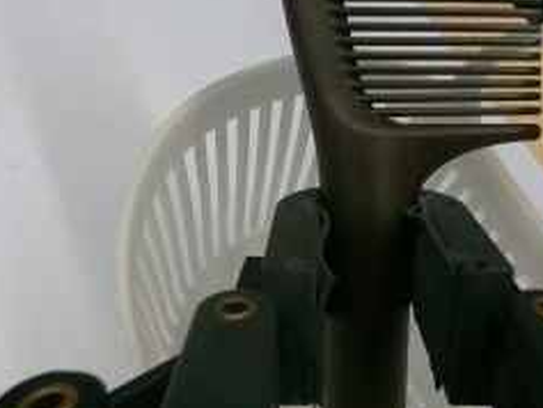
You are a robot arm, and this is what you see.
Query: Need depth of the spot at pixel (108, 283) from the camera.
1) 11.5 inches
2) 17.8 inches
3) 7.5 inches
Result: 3
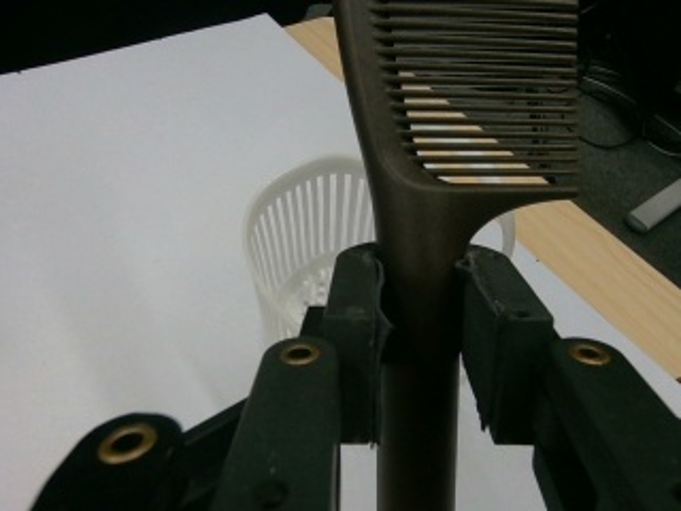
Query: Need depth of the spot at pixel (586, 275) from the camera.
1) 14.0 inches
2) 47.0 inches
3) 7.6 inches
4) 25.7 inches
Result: 1
